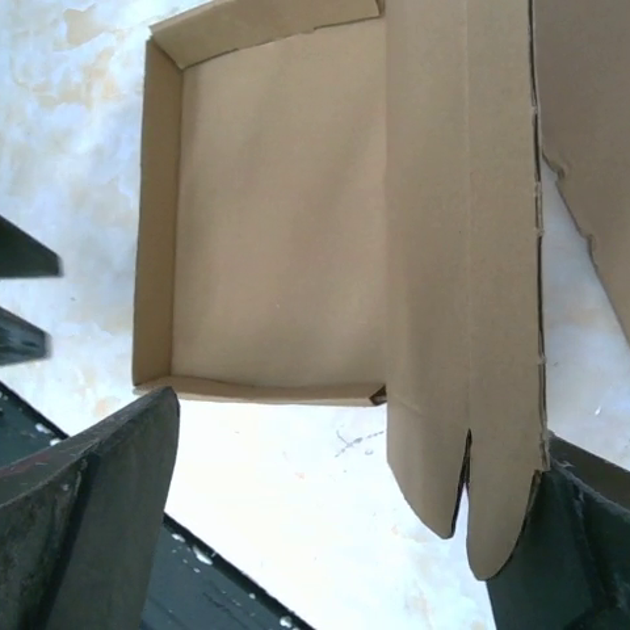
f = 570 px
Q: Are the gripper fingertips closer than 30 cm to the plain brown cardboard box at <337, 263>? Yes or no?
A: Yes
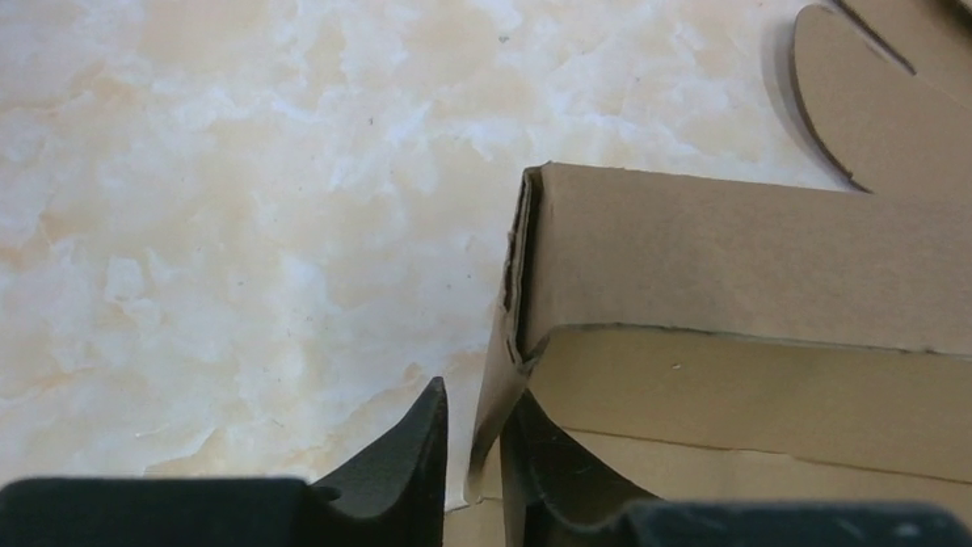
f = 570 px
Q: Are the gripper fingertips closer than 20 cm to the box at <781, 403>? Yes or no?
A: Yes
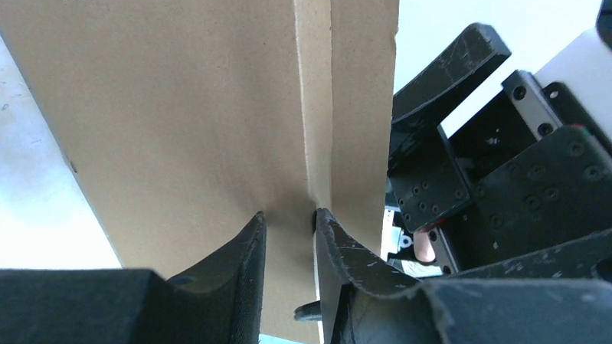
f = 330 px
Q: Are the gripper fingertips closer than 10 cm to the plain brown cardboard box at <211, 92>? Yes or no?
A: Yes
